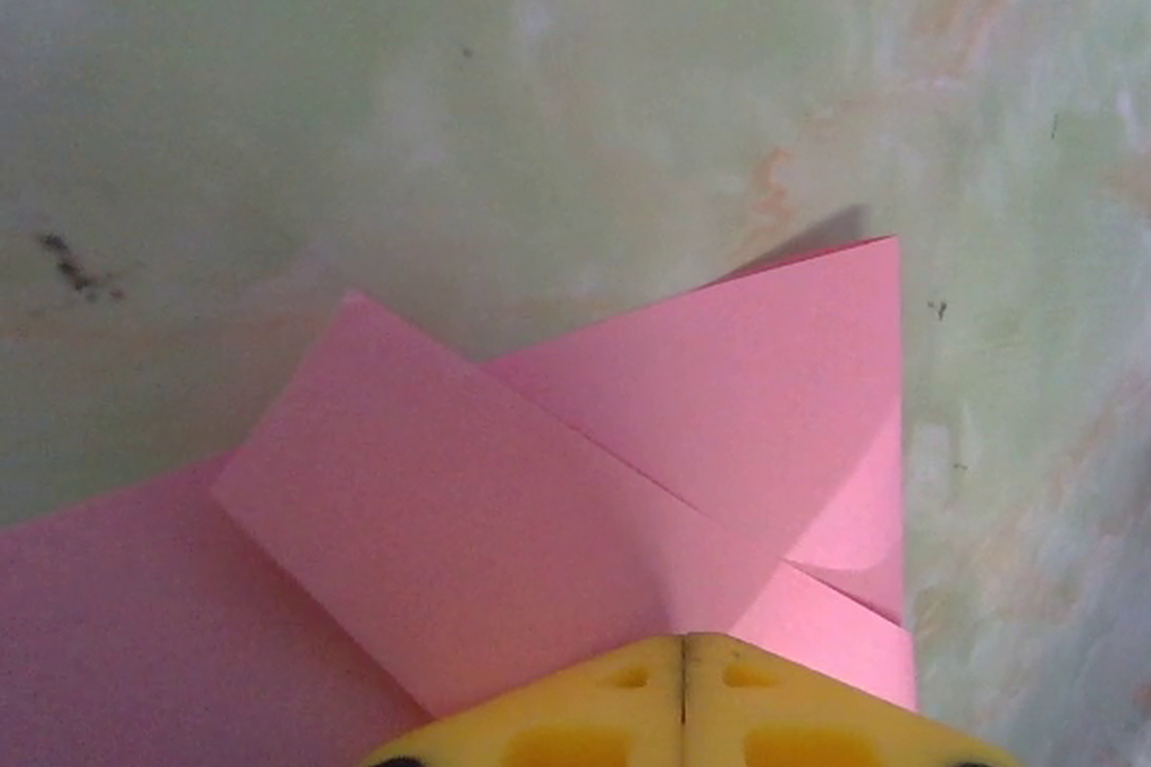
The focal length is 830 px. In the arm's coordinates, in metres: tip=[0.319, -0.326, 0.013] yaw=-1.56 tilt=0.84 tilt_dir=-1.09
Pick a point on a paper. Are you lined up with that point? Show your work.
Paper: at (184, 702)
Where the gripper would land if lowered vertically: (681, 623)
Error right in the picture ≈ -0.050 m
Error up in the picture ≈ 0.010 m, after correcting for the viewing angle (in raw pixels, the point is below the landing spot)
Picture right, in the arm's axes = (cos(yaw), sin(yaw)) = (cos(-1.56), sin(-1.56)) = (0.011, -1.000)
Picture up, in the arm's axes = (-sin(yaw), cos(yaw)) = (1.000, 0.011)
Move = error right × picture right + error up × picture up = -0.050 × (0.011, -1.000) + 0.010 × (1.000, 0.011) = (0.009, 0.050) m
Goal = tip + move = (0.319, -0.326) + (0.009, 0.050) = (0.328, -0.276) m
Length of the move = √(0.009² + 0.050²) = 0.051 m
Lined up (within 0.02 m)? 0.051 ≥ 0.02, so no
